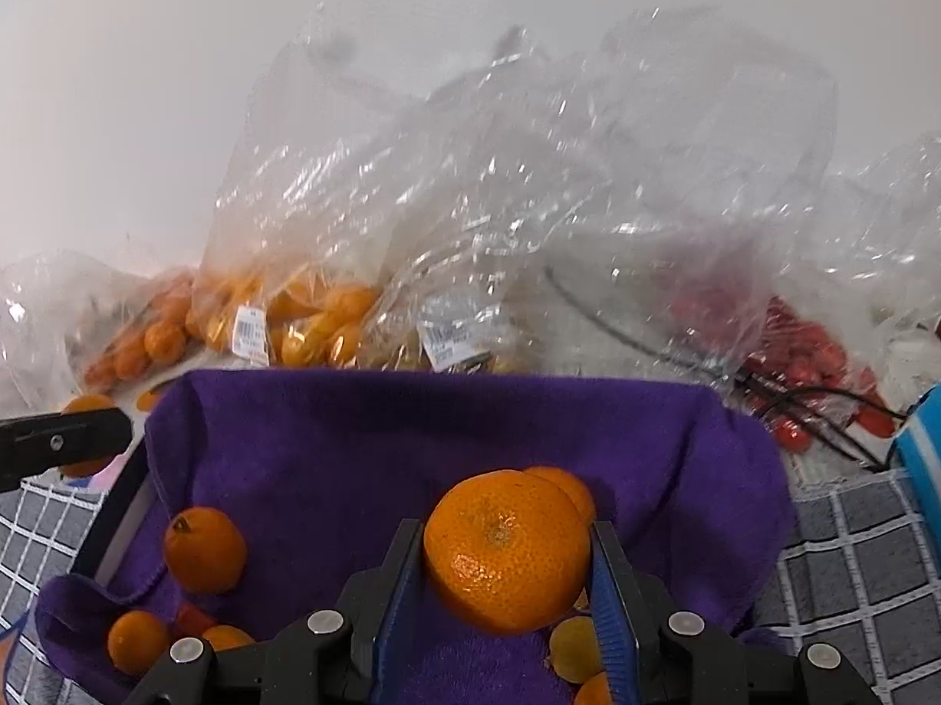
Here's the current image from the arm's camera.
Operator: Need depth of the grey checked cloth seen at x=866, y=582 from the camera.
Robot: 16.5 centimetres
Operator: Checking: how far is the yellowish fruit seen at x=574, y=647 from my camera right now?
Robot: 15.6 centimetres
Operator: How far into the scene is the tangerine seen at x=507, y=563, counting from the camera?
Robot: 9.7 centimetres
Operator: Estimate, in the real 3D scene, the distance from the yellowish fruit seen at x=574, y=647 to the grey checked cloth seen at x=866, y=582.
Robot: 14.5 centimetres
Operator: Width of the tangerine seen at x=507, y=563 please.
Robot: 3.8 centimetres
